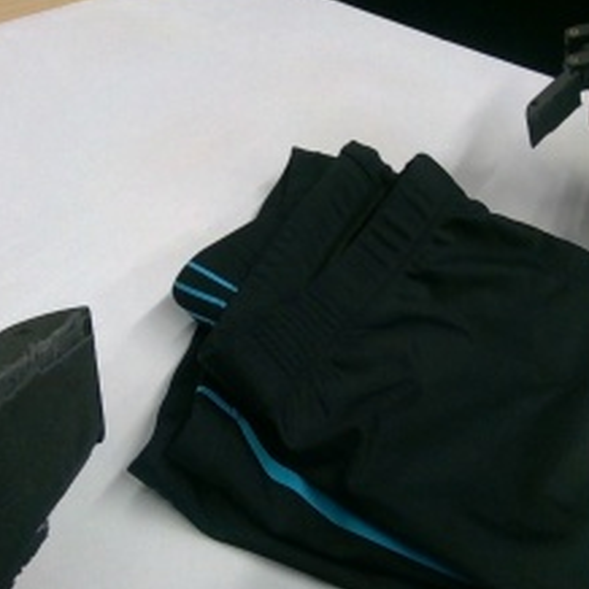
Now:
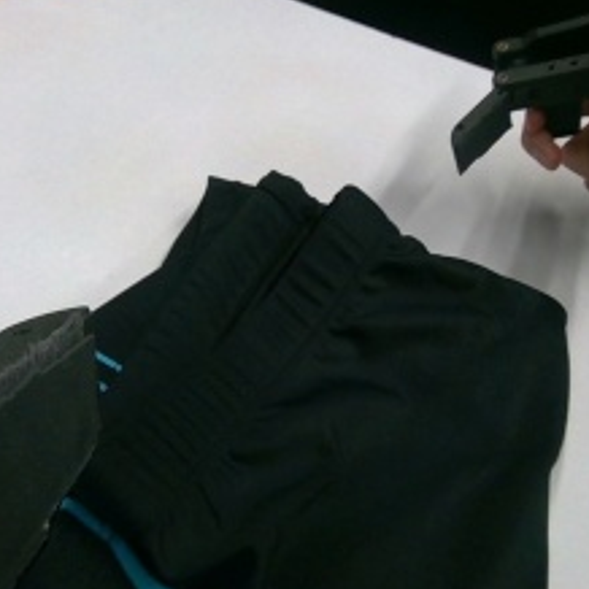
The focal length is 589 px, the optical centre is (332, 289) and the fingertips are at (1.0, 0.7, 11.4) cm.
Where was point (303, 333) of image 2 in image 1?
[384, 274]
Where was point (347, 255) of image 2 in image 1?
[421, 210]
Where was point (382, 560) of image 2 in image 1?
[462, 451]
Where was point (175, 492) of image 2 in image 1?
[290, 383]
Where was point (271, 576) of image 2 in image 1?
[372, 453]
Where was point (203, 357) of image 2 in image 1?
[302, 288]
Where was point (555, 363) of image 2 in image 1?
out of view
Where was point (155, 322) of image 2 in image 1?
[261, 257]
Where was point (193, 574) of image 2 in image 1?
[310, 444]
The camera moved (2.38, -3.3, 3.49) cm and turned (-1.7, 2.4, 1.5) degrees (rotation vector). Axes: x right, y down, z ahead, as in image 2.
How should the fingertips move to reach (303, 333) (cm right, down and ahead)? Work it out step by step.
Match in image 1: (384, 274)
Lens distortion: small
Without the rotation = (384, 274) rotated by (1.7, -2.4, -1.5) degrees = (359, 256)
Disparity in y = 256 - 333 = -77 px
Pixels from centre = 256 - 289 = -33 px
Depth = (focal length × move down - pixels from centre × move ahead) / disparity = (589 × (-3.3) - (-33) × 3.49) / (-77) = (-1943.7 - (-115.17)) / (-77) = -1828.53 / (-77) = 23.7 cm
Right of the camera = (x - centre x) × depth / focal length = (303 - 332) × 23.7 / 589 = -1.2 cm
Down from the camera = (y - centre y) × depth / focal length = (333 - 289) × 23.7 / 589 = 1.8 cm
Offset = (right, down, depth) - fingertips = (-1.2, 1.8, 23.7) - (1.0, 0.7, 11.4) = (-2.2, 1.1, 12.3) cm
Between the fingers? no
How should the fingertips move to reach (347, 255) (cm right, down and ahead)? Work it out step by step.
Match in image 1: (421, 210)
Lens distortion: small
Without the rotation = (421, 210) rotated by (1.7, -2.4, -1.5) degrees = (394, 191)
Disparity in y = 191 - 255 = -64 px
Pixels from centre = 191 - 289 = -98 px
Depth = (focal length × move down - pixels from centre × move ahead) / disparity = (589 × (-3.3) - (-98) × 3.49) / (-64) = (-1943.7 - (-342.02)) / (-64) = -1601.68 / (-64) = 25.0 cm
Right of the camera = (x - centre x) × depth / focal length = (347 - 332) × 25.0 / 589 = 0.6 cm
Down from the camera = (y - centre y) × depth / focal length = (255 - 289) × 25.0 / 589 = -1.4 cm
Offset = (right, down, depth) - fingertips = (0.6, -1.4, 25.0) - (1.0, 0.7, 11.4) = (-0.4, -2.1, 13.6) cm
Between the fingers? no
